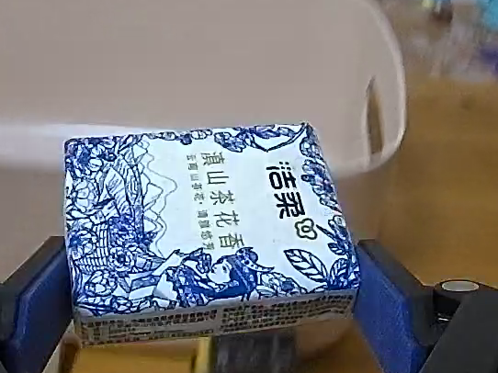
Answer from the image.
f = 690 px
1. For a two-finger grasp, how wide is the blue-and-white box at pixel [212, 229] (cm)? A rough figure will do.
My estimate is 6 cm.
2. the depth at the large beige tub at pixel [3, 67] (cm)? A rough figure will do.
The large beige tub at pixel [3, 67] sits about 45 cm away.
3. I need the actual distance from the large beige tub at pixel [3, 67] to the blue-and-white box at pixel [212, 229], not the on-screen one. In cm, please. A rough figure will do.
About 35 cm, straight-line.
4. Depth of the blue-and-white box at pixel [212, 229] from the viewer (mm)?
I'd estimate 133 mm.
